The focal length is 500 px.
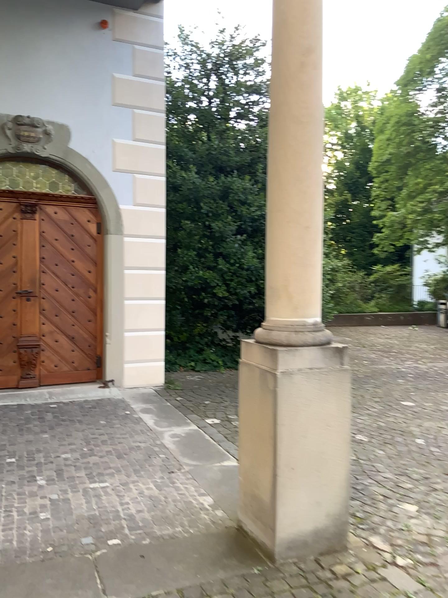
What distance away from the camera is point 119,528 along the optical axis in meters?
2.60

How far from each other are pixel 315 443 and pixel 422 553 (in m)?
0.84

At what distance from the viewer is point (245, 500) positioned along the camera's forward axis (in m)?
2.88

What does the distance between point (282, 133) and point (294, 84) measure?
0.76 ft

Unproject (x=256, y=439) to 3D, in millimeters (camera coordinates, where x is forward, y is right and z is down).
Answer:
(2523, 171, 745)

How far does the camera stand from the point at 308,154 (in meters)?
2.31

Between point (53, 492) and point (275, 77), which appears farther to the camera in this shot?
point (53, 492)

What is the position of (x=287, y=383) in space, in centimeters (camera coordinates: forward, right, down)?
(229, 29, 42)

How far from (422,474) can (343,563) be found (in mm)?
1480

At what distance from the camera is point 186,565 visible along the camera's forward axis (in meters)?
2.27

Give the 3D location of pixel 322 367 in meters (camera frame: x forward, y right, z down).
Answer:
(2.27, 0.45, 0.34)

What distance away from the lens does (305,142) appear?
2316 mm

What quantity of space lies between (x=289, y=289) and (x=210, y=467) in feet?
5.71

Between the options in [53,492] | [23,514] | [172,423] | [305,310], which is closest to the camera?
[305,310]

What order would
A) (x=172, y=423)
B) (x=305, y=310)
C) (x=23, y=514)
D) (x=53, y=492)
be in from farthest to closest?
(x=172, y=423) > (x=53, y=492) > (x=23, y=514) > (x=305, y=310)

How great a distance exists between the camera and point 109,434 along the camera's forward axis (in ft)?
13.5

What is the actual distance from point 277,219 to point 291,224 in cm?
8

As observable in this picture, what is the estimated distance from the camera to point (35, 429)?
164 inches

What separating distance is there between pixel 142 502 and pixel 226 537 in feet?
2.04

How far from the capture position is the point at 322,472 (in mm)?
2268

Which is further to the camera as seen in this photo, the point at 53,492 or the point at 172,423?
the point at 172,423

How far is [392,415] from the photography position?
4.82 m

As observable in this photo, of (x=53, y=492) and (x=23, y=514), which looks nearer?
(x=23, y=514)
